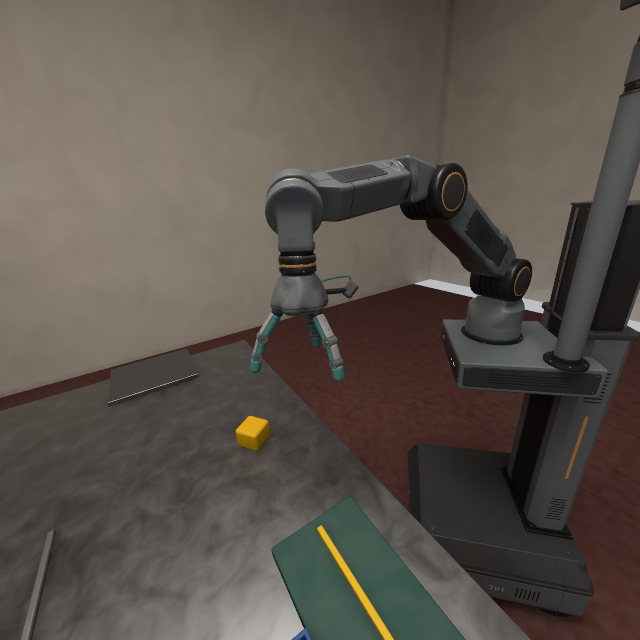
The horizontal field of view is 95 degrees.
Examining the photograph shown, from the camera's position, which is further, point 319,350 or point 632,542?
point 319,350

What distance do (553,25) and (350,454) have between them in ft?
14.988

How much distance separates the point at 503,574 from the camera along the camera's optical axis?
3.079ft

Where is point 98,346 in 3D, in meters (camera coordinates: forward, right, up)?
(2.708, -2.052, -0.245)

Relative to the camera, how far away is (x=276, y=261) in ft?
11.163

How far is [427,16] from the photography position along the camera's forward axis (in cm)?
354.3

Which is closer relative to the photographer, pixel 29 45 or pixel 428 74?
pixel 29 45

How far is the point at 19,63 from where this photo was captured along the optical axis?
200.2 centimetres

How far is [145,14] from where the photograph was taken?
2.258 metres

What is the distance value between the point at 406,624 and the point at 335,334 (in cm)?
279.0

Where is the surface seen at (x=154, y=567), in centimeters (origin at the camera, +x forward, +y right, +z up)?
(46.9, -26.6, -39.7)

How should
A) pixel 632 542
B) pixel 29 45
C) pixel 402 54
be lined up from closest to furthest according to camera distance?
pixel 632 542
pixel 29 45
pixel 402 54

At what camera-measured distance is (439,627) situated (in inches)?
14.51

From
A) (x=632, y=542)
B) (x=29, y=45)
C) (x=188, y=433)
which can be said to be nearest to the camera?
(x=188, y=433)

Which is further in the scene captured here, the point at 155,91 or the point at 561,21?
the point at 561,21

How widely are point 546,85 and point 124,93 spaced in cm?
407.1

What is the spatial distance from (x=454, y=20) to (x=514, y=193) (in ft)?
7.593

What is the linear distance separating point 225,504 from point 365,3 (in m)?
4.562

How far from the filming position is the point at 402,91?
3653mm

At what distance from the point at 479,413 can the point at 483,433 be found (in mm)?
182

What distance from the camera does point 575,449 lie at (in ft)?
2.755

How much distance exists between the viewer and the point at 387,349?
276.1cm

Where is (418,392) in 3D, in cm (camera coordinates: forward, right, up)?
(212.5, 71.6, -52.7)
